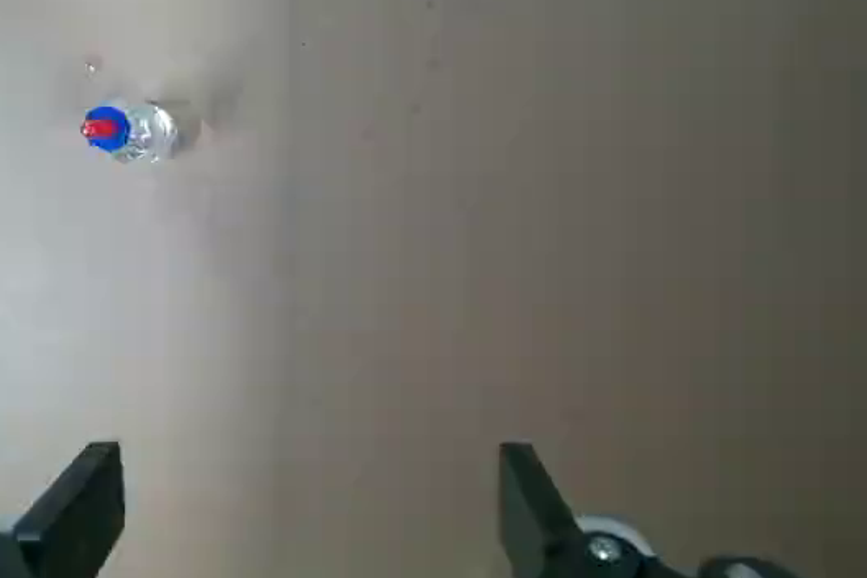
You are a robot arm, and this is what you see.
(1) Starting at the middle of the photo, does the path to the red dropper head away from or towards the right border?
Solution: away from
(2) Which way, left or right, should the red dropper be pushed, as seen from the camera, to bring it to the middle of the picture?
Solution: right
